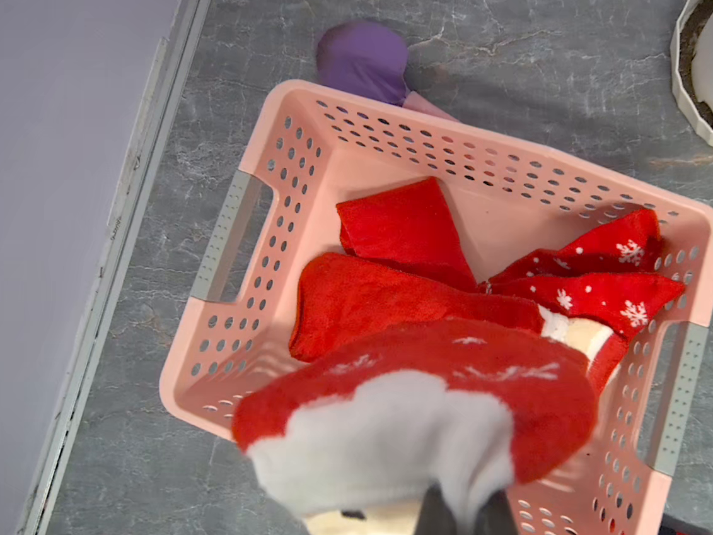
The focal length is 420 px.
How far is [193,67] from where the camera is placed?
426 millimetres

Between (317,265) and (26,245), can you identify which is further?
(26,245)

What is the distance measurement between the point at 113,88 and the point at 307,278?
0.844ft

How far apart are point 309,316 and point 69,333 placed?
0.832ft

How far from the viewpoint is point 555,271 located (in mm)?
287

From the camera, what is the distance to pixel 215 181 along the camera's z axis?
0.40 m

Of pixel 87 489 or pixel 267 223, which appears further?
pixel 87 489

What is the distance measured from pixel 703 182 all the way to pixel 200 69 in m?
0.44

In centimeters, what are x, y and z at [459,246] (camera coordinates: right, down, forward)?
(8.1, -1.5, 31.7)

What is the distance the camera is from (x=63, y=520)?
1.305 ft

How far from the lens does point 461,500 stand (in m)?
0.08

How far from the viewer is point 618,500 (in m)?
0.23

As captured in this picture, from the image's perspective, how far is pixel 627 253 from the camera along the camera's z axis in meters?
0.24

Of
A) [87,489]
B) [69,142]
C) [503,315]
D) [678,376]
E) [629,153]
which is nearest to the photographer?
[678,376]

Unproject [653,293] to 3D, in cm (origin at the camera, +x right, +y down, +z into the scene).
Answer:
(18.0, 1.5, 22.5)

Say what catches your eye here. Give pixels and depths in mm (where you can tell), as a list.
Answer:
- red sock [433, 381]
- pink basket [687, 237]: 228 mm

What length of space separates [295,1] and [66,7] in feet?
0.57

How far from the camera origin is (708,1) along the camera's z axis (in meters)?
0.29
